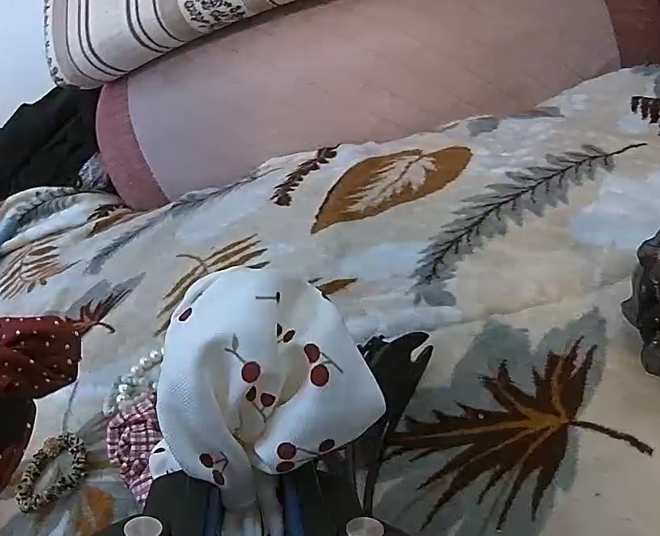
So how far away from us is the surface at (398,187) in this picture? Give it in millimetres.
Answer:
approximately 422 mm
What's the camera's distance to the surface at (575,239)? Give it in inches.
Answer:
approximately 11.5 in
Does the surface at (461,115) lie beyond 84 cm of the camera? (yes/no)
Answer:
no
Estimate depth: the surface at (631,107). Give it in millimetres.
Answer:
approximately 400 mm
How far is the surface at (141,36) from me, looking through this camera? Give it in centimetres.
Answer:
approximately 51.1 cm
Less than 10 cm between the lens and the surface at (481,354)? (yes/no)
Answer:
no
